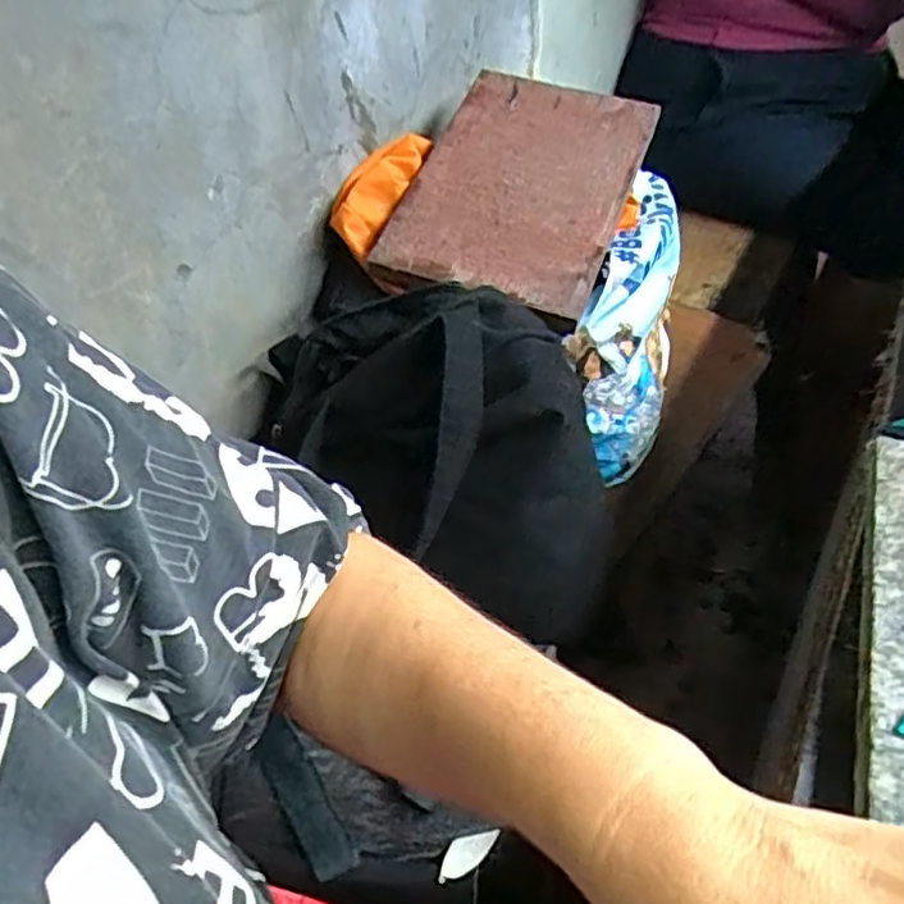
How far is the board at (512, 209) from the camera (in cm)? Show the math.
Edge pixels: (369, 269), (658, 110)
Physical size ≈ 30.1 cm
Apparent size = √((658 - 369)² + (269 - 110)²) = 330 px
Focal length ≈ 770 px
Depth = focal length × physical size / apparent size = 770 × 30.1 / 330 = 70.2 cm
